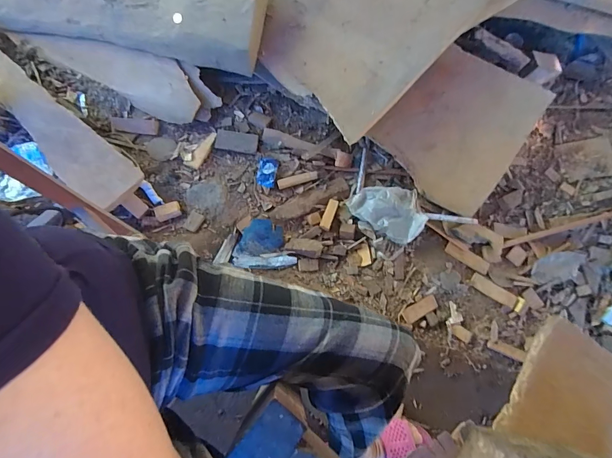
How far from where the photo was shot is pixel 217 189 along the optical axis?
1.140 meters

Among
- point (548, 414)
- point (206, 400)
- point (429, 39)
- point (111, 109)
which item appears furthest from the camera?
point (111, 109)

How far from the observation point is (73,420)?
4.62 inches

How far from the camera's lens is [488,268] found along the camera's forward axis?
43.19 inches

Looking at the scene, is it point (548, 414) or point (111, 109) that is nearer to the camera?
point (548, 414)

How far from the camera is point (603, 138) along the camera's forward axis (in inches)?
48.92

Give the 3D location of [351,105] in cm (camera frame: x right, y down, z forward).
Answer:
(14.2, -38.6, 109.5)

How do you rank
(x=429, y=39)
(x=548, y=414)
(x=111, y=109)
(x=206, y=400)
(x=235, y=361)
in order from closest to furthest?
(x=548, y=414), (x=235, y=361), (x=206, y=400), (x=429, y=39), (x=111, y=109)

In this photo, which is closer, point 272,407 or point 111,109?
point 272,407

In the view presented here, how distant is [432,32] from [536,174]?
1.956 ft

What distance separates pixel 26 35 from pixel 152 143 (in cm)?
65.7

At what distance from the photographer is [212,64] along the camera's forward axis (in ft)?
3.878

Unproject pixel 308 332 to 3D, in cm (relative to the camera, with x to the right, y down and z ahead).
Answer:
(0.4, 13.0, 44.2)

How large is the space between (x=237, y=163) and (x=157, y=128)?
0.317 m

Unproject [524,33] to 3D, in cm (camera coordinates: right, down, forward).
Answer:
(83.8, -75.3, 135.2)

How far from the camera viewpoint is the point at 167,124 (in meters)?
1.227

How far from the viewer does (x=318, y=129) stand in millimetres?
1248

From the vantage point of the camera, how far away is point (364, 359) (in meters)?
0.446

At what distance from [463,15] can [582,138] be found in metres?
0.609

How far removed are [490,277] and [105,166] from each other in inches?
49.00

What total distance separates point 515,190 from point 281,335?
3.572ft

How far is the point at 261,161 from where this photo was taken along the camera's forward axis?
119.0 cm

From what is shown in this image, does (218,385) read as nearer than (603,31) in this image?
Yes
